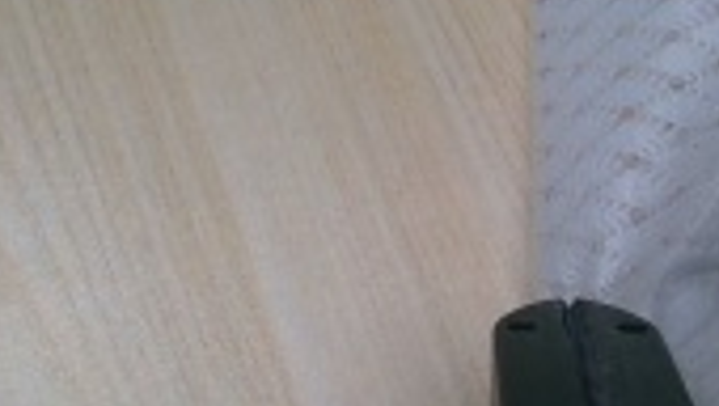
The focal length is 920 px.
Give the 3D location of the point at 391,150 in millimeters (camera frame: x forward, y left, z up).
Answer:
(131, -5, 7)

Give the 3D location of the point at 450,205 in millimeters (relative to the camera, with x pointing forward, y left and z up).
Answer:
(126, -13, 0)

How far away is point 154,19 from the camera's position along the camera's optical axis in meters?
0.147

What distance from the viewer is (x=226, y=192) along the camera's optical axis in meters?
0.131

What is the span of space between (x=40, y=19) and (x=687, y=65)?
0.314 ft

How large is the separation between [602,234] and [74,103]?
0.263 feet

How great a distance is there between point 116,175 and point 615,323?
2.96 inches

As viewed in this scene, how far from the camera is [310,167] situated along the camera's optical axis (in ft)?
0.431

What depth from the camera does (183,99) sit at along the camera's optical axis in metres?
0.139

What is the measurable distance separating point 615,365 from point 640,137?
3.5 cm

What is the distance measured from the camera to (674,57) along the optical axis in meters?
0.114

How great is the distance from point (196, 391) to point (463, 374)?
0.034 meters

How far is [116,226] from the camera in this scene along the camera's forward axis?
0.131m

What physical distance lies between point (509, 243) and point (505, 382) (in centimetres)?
3.7

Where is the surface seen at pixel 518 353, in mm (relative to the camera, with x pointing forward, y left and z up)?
(87, -15, -15)

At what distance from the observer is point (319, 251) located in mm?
125

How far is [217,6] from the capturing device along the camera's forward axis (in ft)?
0.481

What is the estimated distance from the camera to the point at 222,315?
122 millimetres
